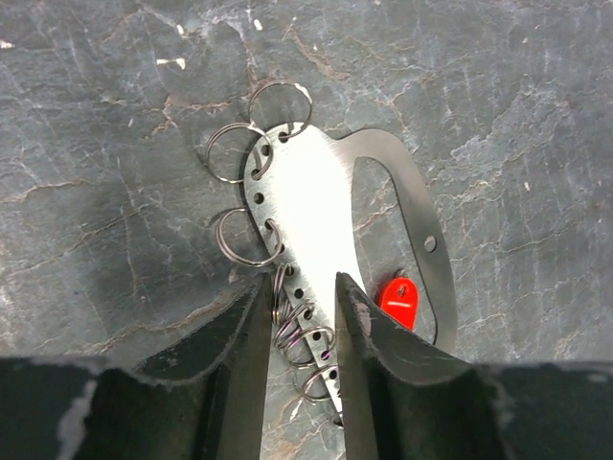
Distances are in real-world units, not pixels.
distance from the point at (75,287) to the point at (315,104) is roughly 4.1in
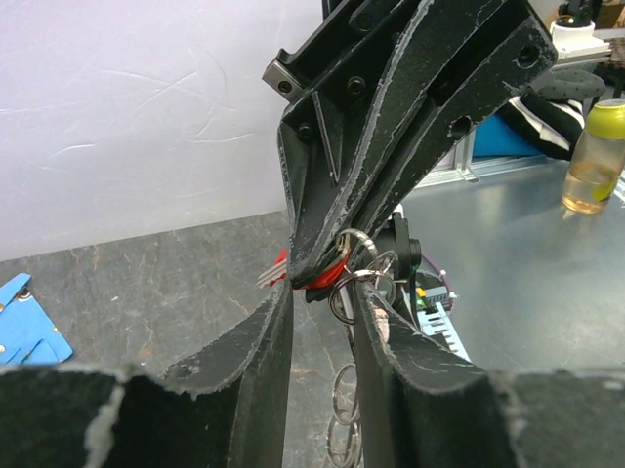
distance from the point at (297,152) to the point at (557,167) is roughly 30.3in
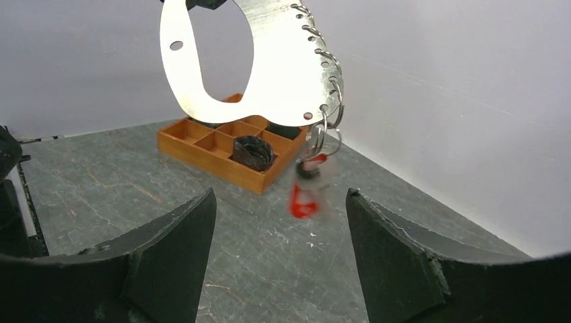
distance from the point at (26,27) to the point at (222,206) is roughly 20.0in
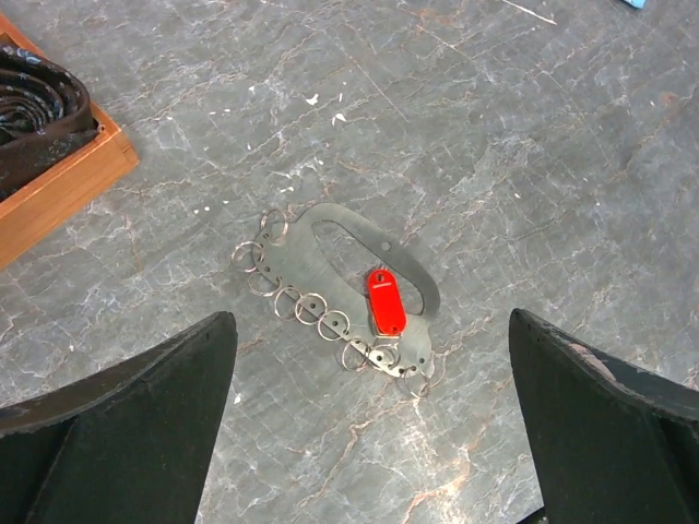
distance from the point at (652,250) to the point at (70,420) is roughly 17.9in
